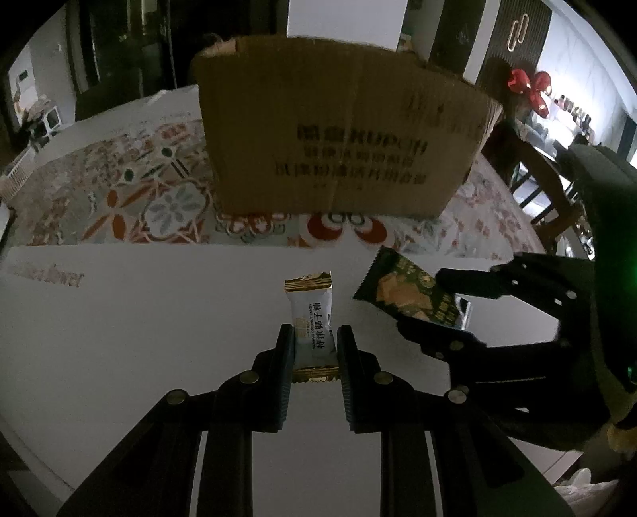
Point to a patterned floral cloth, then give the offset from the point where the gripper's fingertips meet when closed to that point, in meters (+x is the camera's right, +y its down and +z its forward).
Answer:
(131, 199), offset (-0.220, -0.120, 0.093)

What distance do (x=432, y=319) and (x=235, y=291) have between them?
0.470ft

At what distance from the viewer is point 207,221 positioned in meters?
0.21

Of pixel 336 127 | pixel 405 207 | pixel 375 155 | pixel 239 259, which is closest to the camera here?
pixel 336 127

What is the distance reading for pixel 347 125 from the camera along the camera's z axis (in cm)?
14.7

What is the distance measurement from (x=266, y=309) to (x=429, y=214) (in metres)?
0.19

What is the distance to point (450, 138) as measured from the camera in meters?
0.15

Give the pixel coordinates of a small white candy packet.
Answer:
(311,318)

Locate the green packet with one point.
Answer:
(405, 294)

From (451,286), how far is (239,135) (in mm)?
184

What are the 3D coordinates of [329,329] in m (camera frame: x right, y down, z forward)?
(0.006, 0.029, 0.116)

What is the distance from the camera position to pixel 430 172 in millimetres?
185

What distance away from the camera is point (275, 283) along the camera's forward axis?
0.611ft

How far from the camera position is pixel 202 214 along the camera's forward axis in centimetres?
21.7

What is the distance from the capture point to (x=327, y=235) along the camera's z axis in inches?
8.52

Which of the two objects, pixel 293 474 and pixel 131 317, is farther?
pixel 131 317

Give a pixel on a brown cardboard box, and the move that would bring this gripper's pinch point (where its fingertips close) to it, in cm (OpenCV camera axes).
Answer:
[342, 139], offset (1.9, -12.9, 2.6)

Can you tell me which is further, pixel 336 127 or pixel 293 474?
pixel 336 127

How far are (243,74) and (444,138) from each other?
0.15 meters

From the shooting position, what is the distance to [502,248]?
239 mm

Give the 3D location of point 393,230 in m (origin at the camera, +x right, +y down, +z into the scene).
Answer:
(0.076, -0.040, 0.229)
